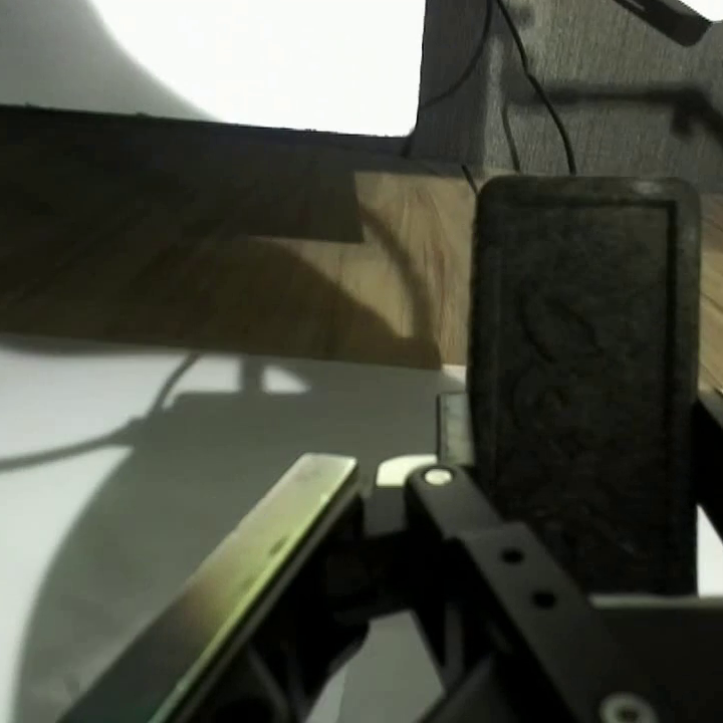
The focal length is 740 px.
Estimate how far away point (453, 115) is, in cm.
127.5
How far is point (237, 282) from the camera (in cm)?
66.0
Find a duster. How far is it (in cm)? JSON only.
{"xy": [582, 332], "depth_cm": 16.2}
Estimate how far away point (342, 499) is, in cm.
11.5
